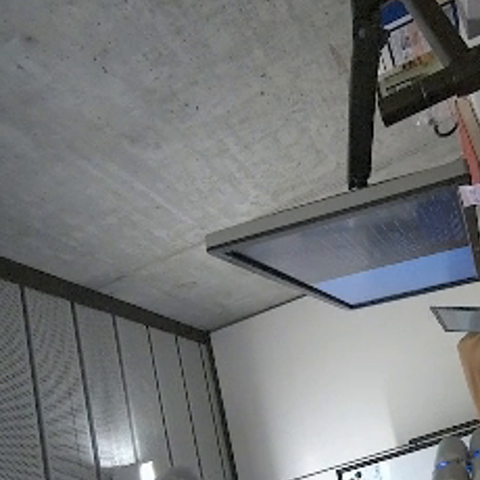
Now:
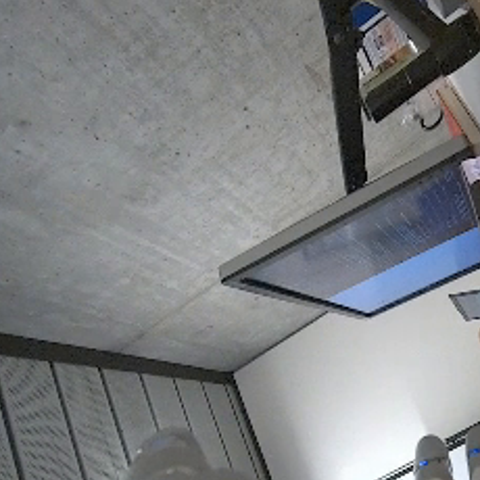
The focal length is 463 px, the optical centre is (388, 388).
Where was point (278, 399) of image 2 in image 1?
[251, 368]
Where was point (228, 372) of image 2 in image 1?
[204, 331]
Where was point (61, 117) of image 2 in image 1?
[71, 42]
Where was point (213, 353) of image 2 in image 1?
[192, 309]
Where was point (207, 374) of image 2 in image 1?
[183, 329]
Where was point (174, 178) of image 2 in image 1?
[179, 128]
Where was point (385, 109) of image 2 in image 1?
[397, 115]
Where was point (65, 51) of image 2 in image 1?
out of view
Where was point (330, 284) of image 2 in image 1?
[319, 271]
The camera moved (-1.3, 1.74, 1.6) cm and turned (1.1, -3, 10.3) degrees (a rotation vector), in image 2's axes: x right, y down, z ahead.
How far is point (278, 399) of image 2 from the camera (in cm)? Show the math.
Same point in image 1: (251, 368)
Lens distortion: small
Corrected for the turn = (251, 368) rotated by (-1.1, 3, -10.3) degrees = (276, 399)
Disparity in x = 276 - 278 = -2 px, too small to triangulate
Depth ~ 255.8 cm
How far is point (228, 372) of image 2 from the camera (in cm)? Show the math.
Same point in image 1: (204, 331)
Lens distortion: small
Corrected for the turn = (204, 331) rotated by (-1.1, 3, -10.3) degrees = (225, 372)
Disparity in x = 225 - 228 = -3 px, too small to triangulate
Depth ~ 261.4 cm
